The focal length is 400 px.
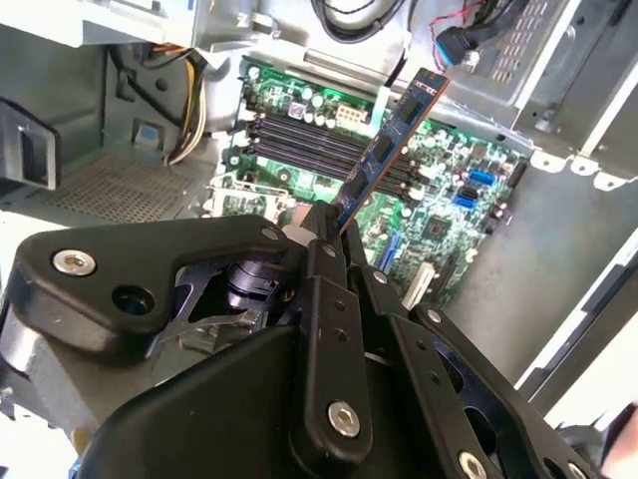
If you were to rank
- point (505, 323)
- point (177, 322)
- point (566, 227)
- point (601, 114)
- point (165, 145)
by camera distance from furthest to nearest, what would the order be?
point (165, 145), point (505, 323), point (566, 227), point (601, 114), point (177, 322)

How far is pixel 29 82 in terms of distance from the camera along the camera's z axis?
21.1 centimetres

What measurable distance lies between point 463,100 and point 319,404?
0.817 feet

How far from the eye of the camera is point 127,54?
305 millimetres

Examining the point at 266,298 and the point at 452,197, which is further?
the point at 452,197

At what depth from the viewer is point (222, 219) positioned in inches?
4.17

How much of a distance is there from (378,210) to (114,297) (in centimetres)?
30.1

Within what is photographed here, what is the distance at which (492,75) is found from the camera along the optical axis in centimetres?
22.6

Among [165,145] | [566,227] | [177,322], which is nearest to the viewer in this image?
[177,322]

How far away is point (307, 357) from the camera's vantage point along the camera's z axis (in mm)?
73

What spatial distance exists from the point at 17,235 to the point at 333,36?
0.800ft

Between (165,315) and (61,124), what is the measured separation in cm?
26.0

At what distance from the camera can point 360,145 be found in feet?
1.050

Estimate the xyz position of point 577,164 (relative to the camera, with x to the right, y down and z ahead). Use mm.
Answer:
(126, -36, 189)

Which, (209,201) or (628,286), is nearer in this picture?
(628,286)

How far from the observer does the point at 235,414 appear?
62 millimetres

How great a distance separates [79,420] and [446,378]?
69mm

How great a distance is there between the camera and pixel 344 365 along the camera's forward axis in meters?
0.074

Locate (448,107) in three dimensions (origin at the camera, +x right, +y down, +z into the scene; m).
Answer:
(0.106, -0.108, 0.322)

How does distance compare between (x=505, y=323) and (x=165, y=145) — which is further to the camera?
(x=165, y=145)

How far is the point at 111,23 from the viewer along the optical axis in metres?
0.155

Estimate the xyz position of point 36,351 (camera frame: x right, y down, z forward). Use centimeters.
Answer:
(-4.7, 1.9, 6.6)

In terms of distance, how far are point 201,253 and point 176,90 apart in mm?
273
